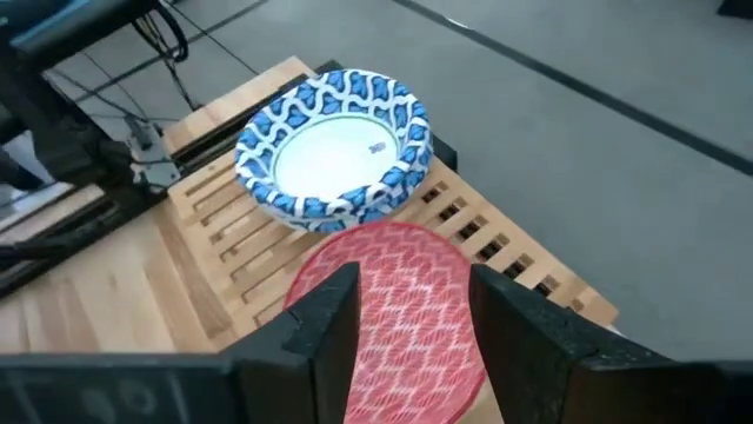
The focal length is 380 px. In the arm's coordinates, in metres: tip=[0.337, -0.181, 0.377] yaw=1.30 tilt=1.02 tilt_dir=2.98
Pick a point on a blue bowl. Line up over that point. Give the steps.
Blue bowl: pixel (351, 93)
Going straight down, the gripper lands at: (444, 389)
Gap right in the image ≈ -0.072 m
Gap up in the image ≈ 0.296 m
Image right, in the arm's axes = (cos(yaw), sin(yaw)) = (cos(1.30), sin(1.30)) = (0.267, 0.964)
Image up, in the arm's axes = (-sin(yaw), cos(yaw)) = (-0.964, 0.267)
Move = gap right × image right + gap up × image up = -0.072 × (0.267, 0.964) + 0.296 × (-0.964, 0.267) = (-0.305, 0.010) m
Target = tip + move = (0.337, -0.181) + (-0.305, 0.010) = (0.032, -0.171) m
Length of the move = √((-0.305)² + 0.010²) = 0.305 m
Lined up before the move (within 0.02 m)? 0.305 ≥ 0.02, so no
